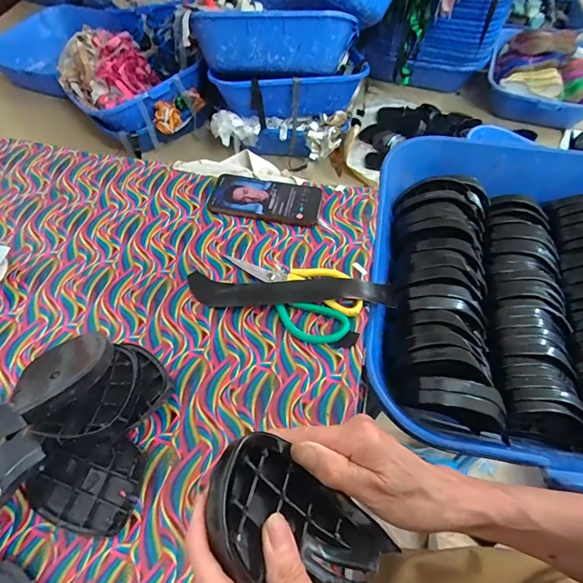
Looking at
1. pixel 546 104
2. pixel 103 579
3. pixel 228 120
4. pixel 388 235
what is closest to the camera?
pixel 103 579

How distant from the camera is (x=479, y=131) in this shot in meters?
1.25

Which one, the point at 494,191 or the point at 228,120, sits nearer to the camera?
the point at 494,191

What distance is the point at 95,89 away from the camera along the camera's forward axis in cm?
163.5

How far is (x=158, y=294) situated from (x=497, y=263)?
0.59m

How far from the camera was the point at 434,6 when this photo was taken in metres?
1.81

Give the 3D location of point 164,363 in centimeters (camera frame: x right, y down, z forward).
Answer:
(-14.7, 8.3, 47.4)

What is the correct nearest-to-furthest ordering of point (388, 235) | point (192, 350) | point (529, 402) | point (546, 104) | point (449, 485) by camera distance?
point (449, 485)
point (192, 350)
point (529, 402)
point (388, 235)
point (546, 104)

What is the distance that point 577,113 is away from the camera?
6.981ft

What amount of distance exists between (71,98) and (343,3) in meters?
1.16

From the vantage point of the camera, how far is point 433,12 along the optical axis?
183.4cm

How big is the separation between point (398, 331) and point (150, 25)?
6.560 ft

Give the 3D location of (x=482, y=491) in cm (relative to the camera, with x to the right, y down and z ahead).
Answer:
(14.2, 14.9, 30.3)

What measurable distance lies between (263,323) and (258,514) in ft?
0.84

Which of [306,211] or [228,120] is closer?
[306,211]

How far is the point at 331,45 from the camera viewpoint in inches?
59.26

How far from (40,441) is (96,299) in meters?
0.20

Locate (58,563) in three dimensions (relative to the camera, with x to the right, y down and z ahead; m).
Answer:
(-0.210, 0.244, 0.368)

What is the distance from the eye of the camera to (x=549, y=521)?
305mm

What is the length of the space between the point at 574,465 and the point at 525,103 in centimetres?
209.7

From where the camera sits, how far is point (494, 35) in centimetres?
220.1

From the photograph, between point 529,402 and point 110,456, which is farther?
point 529,402

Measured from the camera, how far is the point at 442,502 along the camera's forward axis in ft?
0.92
